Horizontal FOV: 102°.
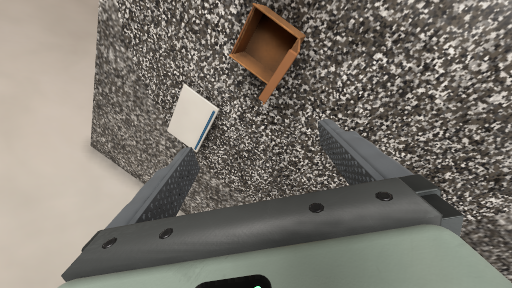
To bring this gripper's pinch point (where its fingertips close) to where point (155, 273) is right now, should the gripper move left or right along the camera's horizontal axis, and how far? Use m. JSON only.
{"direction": "left", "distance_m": 0.027}

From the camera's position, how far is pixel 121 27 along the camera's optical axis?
1.428ft

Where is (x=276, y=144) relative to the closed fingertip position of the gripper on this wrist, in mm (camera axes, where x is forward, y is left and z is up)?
(260, -43, 1)

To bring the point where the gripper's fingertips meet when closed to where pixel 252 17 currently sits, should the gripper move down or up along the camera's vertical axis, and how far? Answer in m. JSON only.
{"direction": "up", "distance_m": 0.187}

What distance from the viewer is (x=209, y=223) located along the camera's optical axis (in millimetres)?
70

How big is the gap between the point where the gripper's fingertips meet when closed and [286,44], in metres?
0.235

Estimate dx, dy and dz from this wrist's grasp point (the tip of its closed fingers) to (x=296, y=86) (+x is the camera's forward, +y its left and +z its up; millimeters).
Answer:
(189, -72, 105)

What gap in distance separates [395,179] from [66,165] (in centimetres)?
80.4

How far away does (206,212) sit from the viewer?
0.076 metres

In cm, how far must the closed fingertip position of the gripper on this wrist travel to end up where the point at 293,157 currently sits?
27.4

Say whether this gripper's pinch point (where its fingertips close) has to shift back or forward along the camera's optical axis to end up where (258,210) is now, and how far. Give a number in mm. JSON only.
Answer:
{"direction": "back", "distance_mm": 115}

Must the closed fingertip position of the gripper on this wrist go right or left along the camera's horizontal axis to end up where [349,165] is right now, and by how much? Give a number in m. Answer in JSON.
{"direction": "right", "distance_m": 0.053}

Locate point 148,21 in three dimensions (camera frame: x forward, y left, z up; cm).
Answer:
(40.9, 21.0, 23.9)

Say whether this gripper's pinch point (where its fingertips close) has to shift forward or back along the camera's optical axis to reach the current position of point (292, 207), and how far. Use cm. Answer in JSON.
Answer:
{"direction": "back", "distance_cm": 11.7}

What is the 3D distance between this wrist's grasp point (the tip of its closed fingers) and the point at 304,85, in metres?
0.228

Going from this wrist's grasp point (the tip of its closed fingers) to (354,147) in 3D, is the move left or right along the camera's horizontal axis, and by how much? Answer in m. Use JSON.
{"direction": "right", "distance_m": 0.055}

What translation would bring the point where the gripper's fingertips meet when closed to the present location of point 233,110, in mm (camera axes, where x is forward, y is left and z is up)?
(255, 47, 72)

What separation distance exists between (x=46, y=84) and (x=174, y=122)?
0.641 metres

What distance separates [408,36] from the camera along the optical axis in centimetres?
29.2

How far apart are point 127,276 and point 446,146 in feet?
1.468
